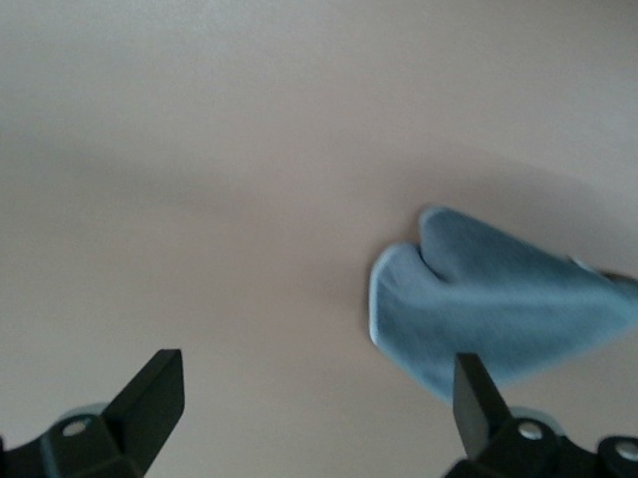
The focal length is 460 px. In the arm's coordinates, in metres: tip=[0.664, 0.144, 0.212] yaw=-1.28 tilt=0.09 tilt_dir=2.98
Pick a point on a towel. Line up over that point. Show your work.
Towel: pixel (474, 290)
Spot straight below the gripper: (348, 215)
Gap right in the image: about 0.099 m
Gap up in the image: about -0.056 m
Image right, in the arm's axes = (cos(yaw), sin(yaw)) = (cos(-1.28), sin(-1.28)) = (0.287, -0.958)
Image up, in the arm's axes = (-sin(yaw), cos(yaw)) = (0.958, 0.287)
Move = gap right * image right + gap up * image up = 0.099 * (0.287, -0.958) + (-0.056) * (0.958, 0.287) = (-0.025, -0.111) m
Goal = tip + move = (0.664, 0.144) + (-0.025, -0.111) = (0.639, 0.033) m
Distance to move = sqrt((-0.025)^2 + (-0.111)^2) = 0.114 m
Lined up before moving (within 0.02 m)? 0.114 >= 0.02, so no
